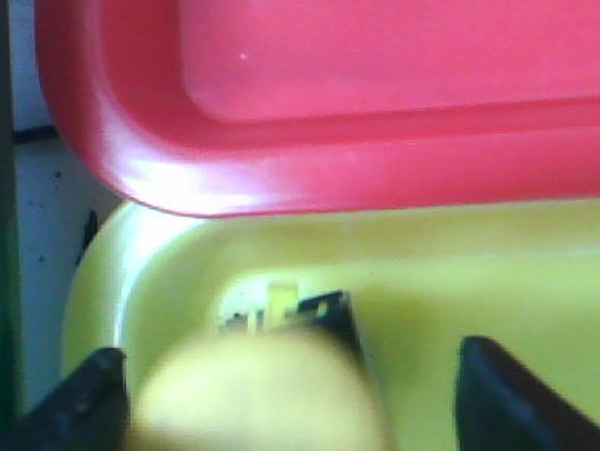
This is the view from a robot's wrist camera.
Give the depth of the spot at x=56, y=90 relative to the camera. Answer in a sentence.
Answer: The spot at x=56, y=90 lies at roughly 15.2 cm from the camera.
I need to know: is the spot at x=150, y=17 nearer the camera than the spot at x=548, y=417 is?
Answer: Nope.
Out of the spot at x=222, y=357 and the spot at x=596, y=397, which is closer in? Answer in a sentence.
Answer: Between the spot at x=222, y=357 and the spot at x=596, y=397, the one more in the foreground is the spot at x=222, y=357.
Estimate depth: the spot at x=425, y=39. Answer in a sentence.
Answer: Looking through the camera, the spot at x=425, y=39 is about 17.7 cm away.
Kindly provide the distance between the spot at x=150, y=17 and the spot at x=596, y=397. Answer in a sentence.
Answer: As the crow flies, the spot at x=150, y=17 to the spot at x=596, y=397 is 13.1 cm.
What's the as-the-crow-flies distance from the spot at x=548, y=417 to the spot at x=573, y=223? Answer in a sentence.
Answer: A string stretched from the spot at x=548, y=417 to the spot at x=573, y=223 would measure 8.2 cm.
